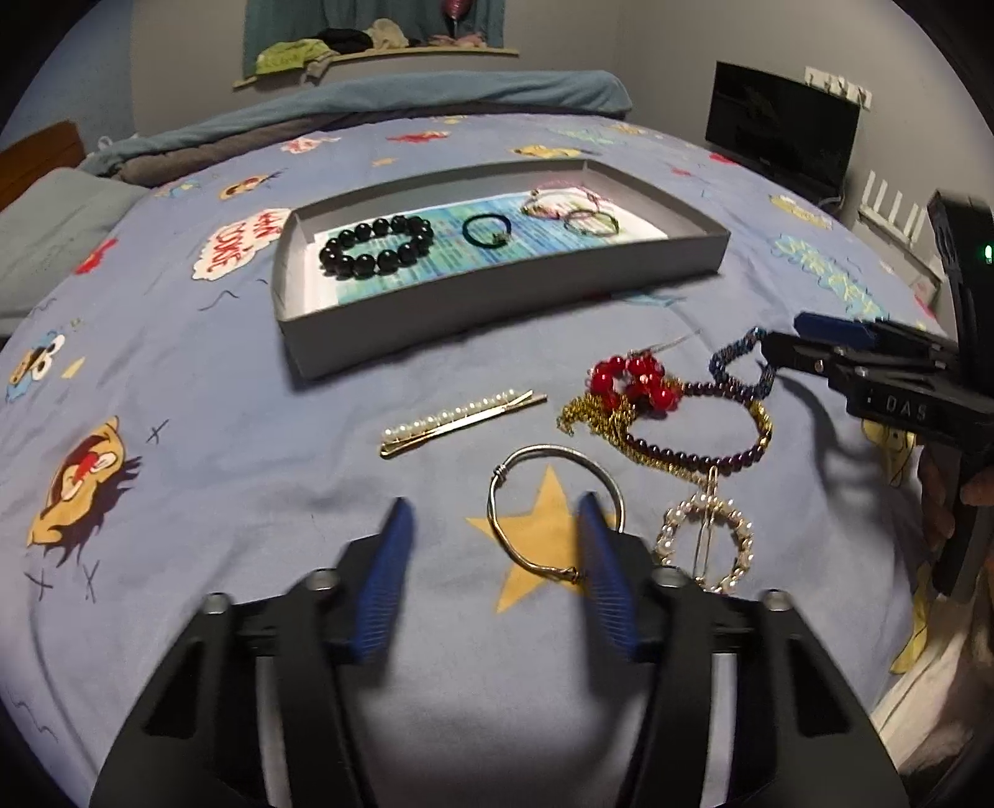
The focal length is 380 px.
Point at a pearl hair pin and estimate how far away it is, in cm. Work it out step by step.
Location: (460, 413)
Edges: (379, 448), (533, 391)
Size in pixels = √((533 − 379)² + (448 − 391)²) = 164 px
Actual size ≈ 6.6 cm
Distance = focal length × actual size / size in pixels = 380 × 6.6 / 164 = 15.3 cm
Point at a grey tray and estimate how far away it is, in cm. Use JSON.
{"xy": [497, 298], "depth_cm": 18.2}
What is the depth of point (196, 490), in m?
0.119
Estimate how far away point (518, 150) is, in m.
0.494
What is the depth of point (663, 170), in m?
0.468
